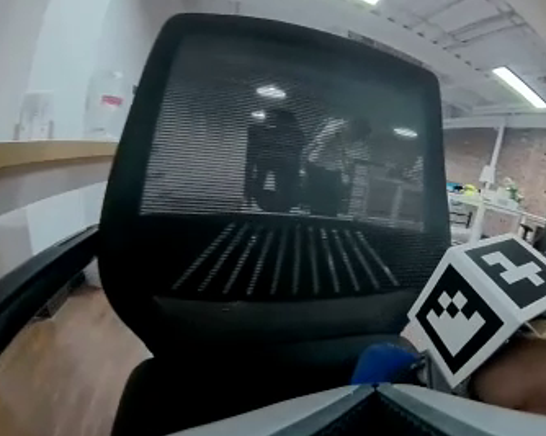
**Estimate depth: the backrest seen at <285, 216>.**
14 in

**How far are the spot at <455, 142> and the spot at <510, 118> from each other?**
52 in

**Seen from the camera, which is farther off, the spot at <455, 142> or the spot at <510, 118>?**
the spot at <455, 142>

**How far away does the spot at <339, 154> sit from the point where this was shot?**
14 in

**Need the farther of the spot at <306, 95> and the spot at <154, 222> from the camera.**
the spot at <306, 95>

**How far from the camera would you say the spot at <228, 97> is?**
14 in

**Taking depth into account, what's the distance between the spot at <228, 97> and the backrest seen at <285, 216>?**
7 in

